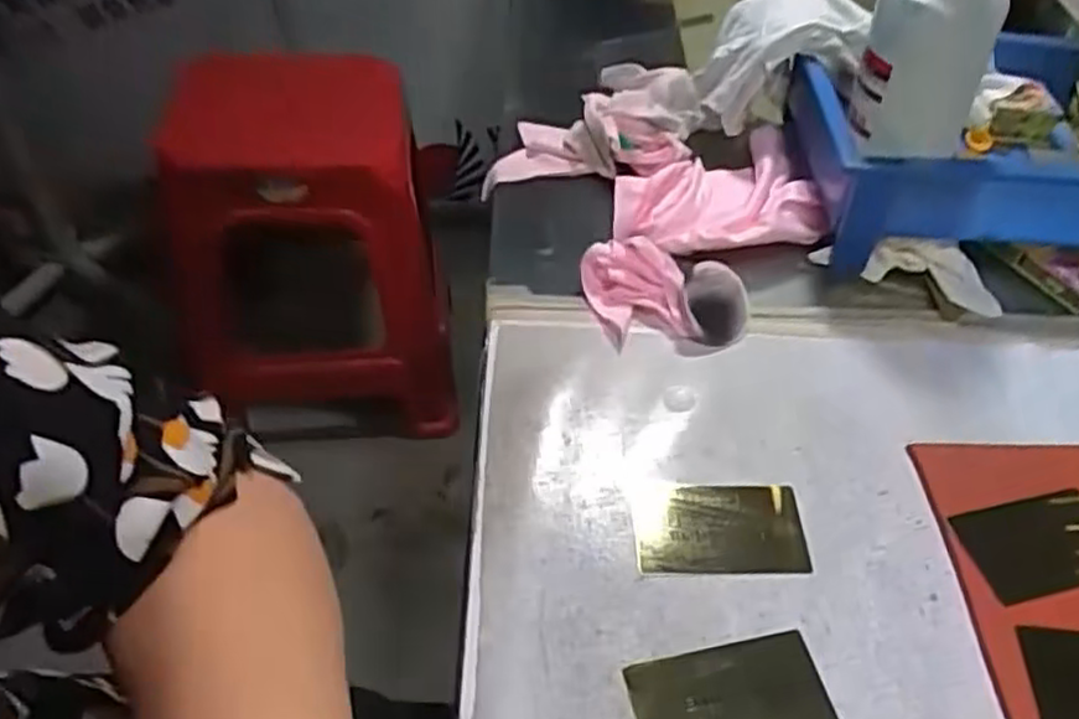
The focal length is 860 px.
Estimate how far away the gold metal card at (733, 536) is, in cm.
42.4
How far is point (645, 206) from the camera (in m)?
0.581
